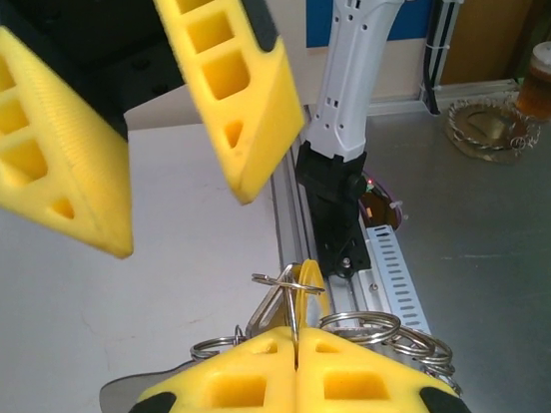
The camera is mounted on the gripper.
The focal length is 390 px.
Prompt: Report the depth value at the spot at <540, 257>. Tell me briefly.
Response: It's 53.5 centimeters away.

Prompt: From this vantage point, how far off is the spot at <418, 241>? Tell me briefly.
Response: That's 56.9 centimeters.

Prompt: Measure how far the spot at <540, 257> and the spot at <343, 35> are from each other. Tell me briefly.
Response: It comes to 41.3 centimeters.

